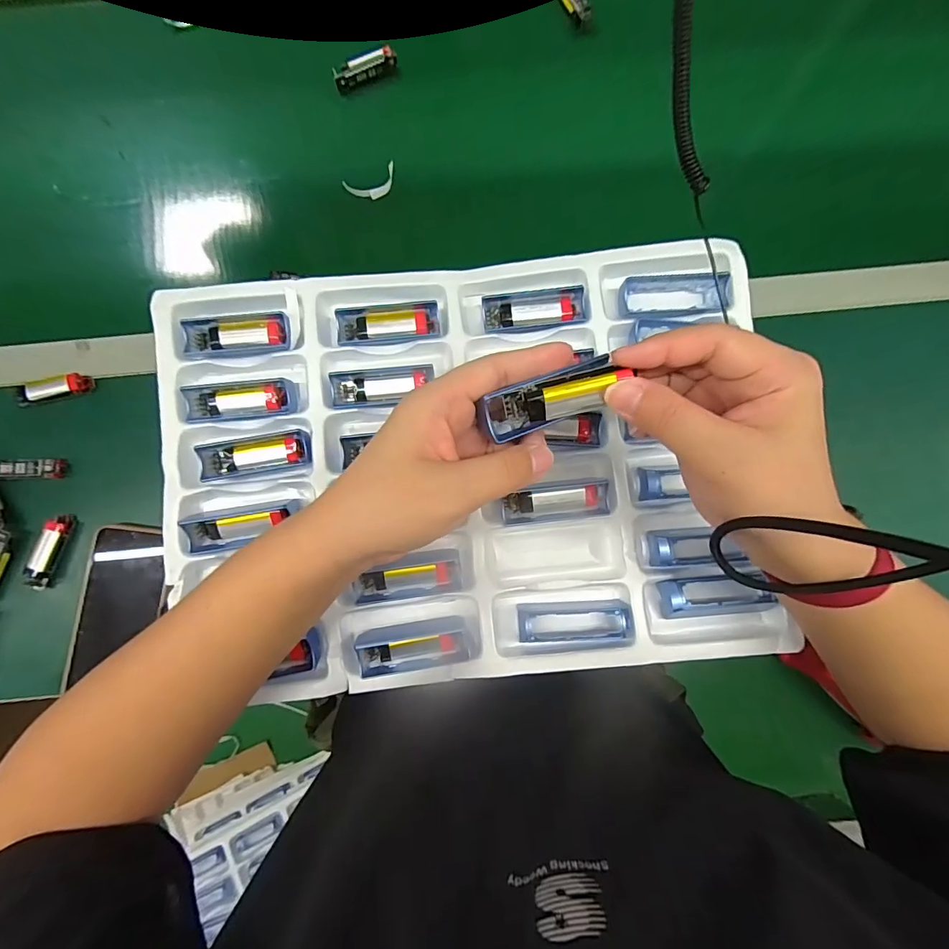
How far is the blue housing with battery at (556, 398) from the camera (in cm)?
23.3
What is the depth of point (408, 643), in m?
0.32
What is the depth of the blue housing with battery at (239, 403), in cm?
34.7
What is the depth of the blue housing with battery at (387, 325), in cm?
35.5
